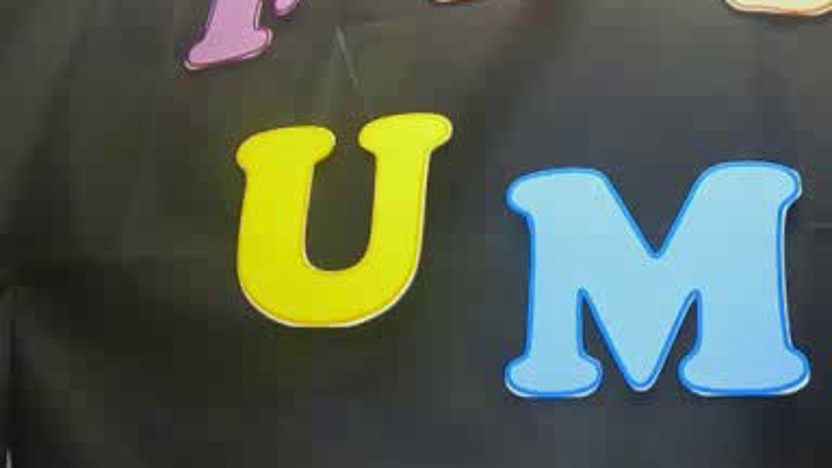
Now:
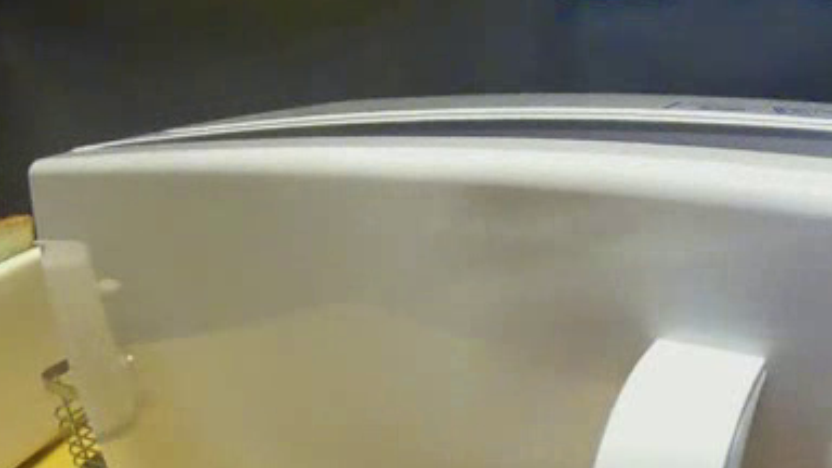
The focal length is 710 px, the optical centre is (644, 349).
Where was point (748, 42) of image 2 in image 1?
[647, 428]
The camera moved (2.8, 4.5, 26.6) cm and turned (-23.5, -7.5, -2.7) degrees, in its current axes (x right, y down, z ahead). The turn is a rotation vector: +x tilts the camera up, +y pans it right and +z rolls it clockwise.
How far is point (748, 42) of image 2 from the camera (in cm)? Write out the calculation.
Same point in image 1: (647, 428)
Lens distortion: too large to triangulate
Estimated depth ≈ 50.1 cm
